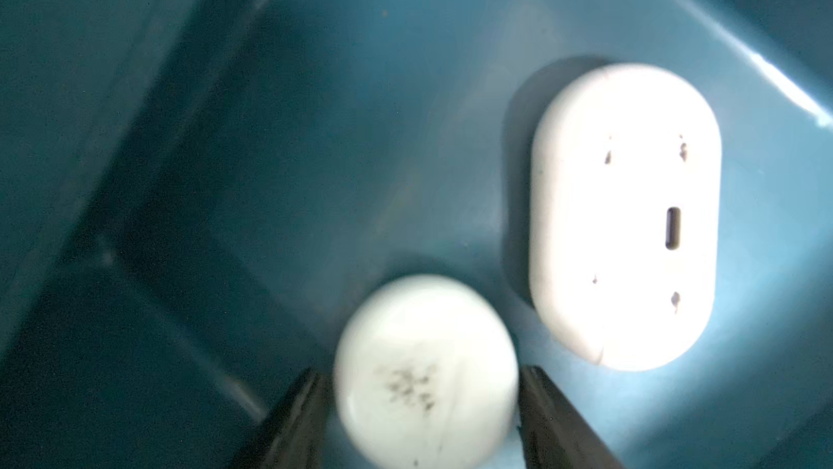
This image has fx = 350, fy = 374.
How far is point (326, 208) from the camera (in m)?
0.112
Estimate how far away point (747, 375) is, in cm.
9.7
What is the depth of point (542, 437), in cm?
7.7
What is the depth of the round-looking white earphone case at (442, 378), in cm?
8.8
